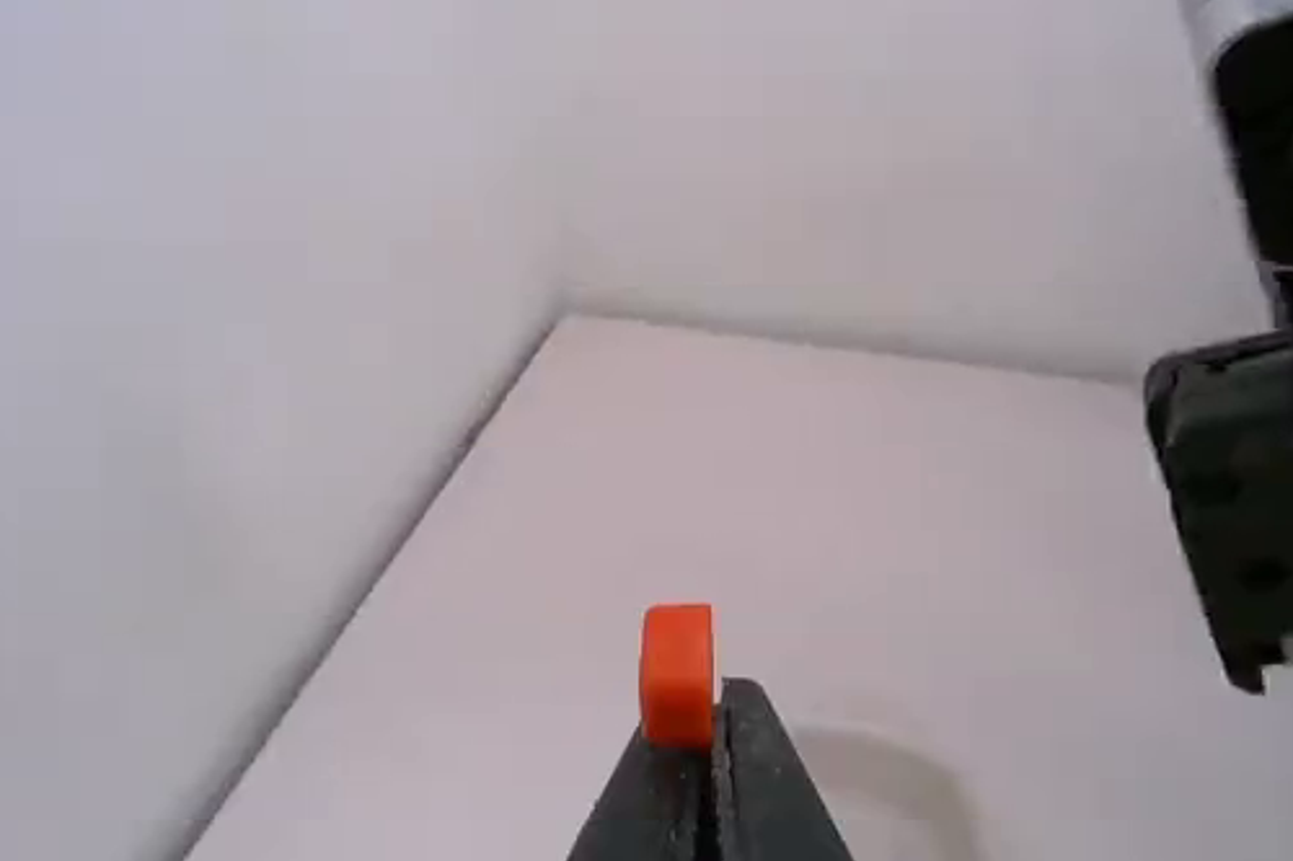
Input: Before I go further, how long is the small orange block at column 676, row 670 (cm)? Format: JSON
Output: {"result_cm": 1.1}
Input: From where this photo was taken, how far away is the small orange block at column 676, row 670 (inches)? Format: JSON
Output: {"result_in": 3.0}
